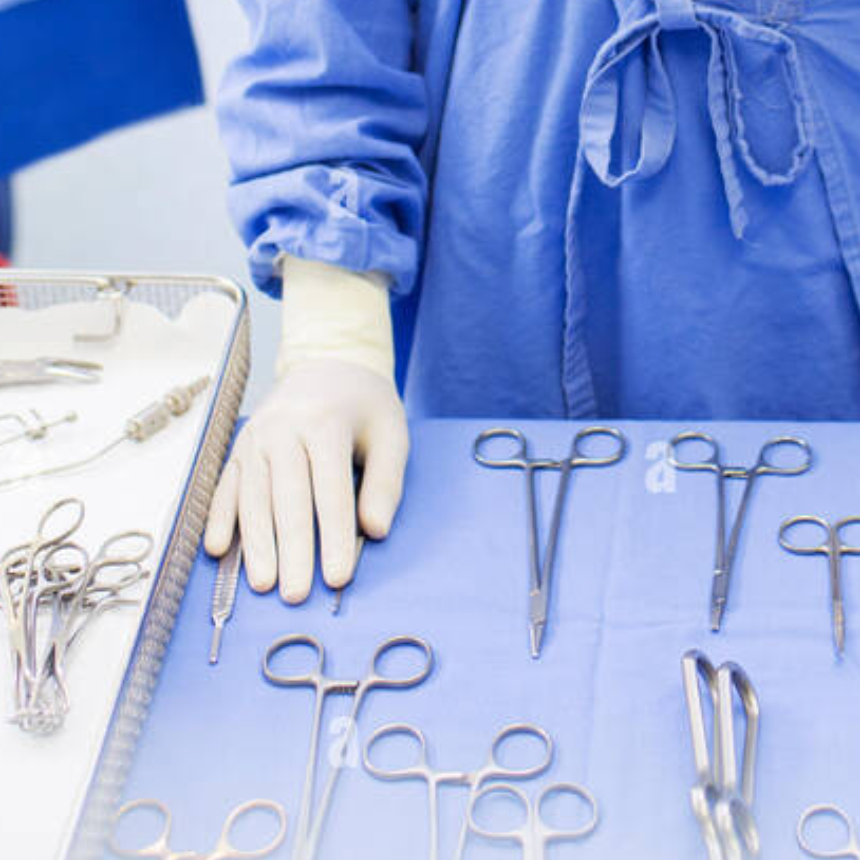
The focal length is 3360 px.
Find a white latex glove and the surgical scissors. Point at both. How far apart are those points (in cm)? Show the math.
White latex glove: at (311, 476), depth ≈ 171.6 cm
Surgical scissors: at (313, 763), depth ≈ 157.9 cm
Offset in the image plane ≈ 11.8 cm
Depth offset = 171.6 - 157.9 = 13.7 cm
Distance = sqrt(offset in the image plane^2 + depth offset^2) = sqrt(11.8^2 + 13.7^2) = 18.1 cm
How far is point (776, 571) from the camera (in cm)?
168.9
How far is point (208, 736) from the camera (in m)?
1.60
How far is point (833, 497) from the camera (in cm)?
173.5
